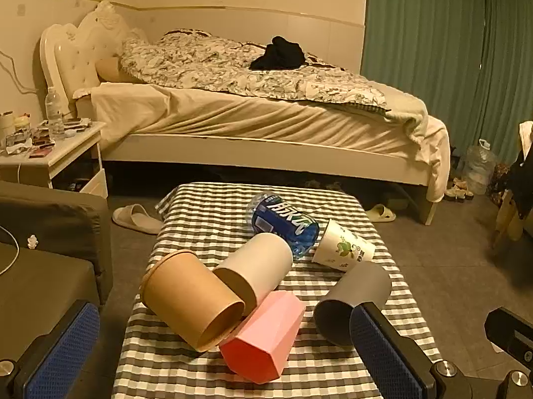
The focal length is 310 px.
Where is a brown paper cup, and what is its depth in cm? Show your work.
Pixel: (181, 290)
Opposite edges: (166, 324), (214, 275)
Apparent span = √((214 − 166)² + (324 − 275)²) = 69 px
Physical span ≈ 7.3 cm
Depth = focal length × physical span / apparent span = 310 × 7.3 / 69 = 32.8 cm
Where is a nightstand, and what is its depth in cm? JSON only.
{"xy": [78, 153], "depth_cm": 111.3}
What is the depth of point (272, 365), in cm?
26.1
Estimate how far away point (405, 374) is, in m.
0.067
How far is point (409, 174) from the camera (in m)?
1.365
